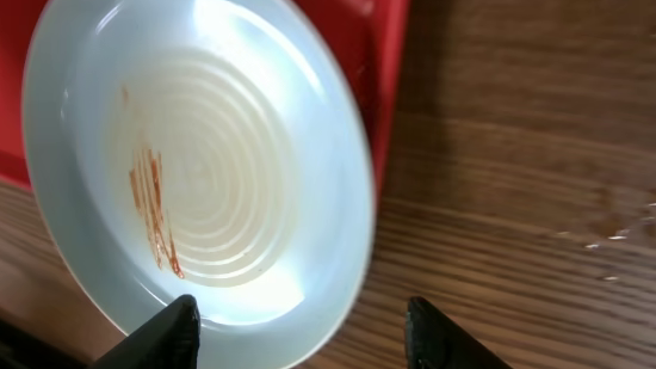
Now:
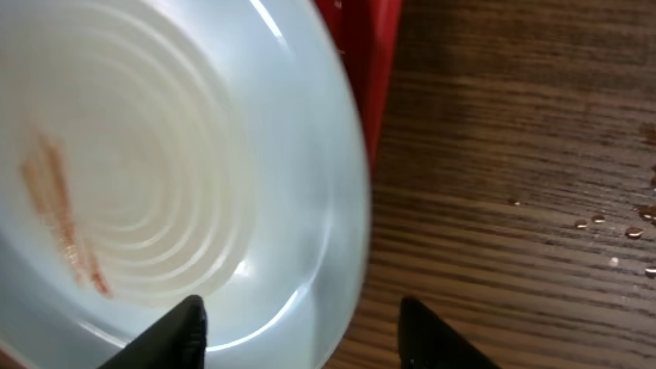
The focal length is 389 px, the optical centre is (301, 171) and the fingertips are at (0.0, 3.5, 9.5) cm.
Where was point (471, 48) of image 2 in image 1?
[453, 99]
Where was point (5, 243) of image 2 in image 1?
[108, 232]
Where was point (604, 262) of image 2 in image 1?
[570, 267]
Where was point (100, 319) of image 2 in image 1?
[169, 294]
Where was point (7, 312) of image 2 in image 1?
[106, 287]
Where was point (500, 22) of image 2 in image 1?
[472, 82]
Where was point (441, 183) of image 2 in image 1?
[439, 198]
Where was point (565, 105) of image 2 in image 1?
[524, 141]
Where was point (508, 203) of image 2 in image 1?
[490, 216]
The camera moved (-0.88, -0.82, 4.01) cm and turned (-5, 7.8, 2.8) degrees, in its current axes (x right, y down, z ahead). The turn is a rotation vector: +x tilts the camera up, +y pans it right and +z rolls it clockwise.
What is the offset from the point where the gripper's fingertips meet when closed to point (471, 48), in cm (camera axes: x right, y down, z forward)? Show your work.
Same point in image 1: (453, 99)
Lens distortion: small
With the camera's turn undone = (453, 99) rotated by (5, -7.8, -2.8) degrees = (393, 61)
Shift in x = 393 - 471 = -78 px
Pixels from centre = 393 - 301 = 92 px
Depth = (focal length * move right - pixels from centre * move ahead) / shift = (389 * (-0.88) - 92 * 4.01) / (-78) = (-342.32 - 368.92) / (-78) = -711.24 / (-78) = 9.1 cm
Right of the camera = (x - centre x) * depth / focal length = (471 - 301) * 9.1 / 389 = 4.0 cm
Down from the camera = (y - centre y) * depth / focal length = (48 - 171) * 9.1 / 389 = -2.9 cm
From the fingertips = (right, down, depth) - fingertips = (4.0, -2.9, 9.1) - (0.0, 3.5, 9.5) = (4.0, -6.4, -0.4) cm
Between the fingers? no
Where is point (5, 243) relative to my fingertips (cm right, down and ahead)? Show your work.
Same point in image 1: (108, 232)
Lens distortion: small, but the point shifts too little to triangulate reliably
Depth ≈ 17.3 cm
Right of the camera ≈ -13.4 cm
Down from the camera ≈ 3.2 cm
From the fingertips = (right, down, depth) - fingertips = (-13.4, 3.2, 17.3) - (0.0, 3.5, 9.5) = (-13.4, -0.3, 7.8) cm
Between the fingers? no
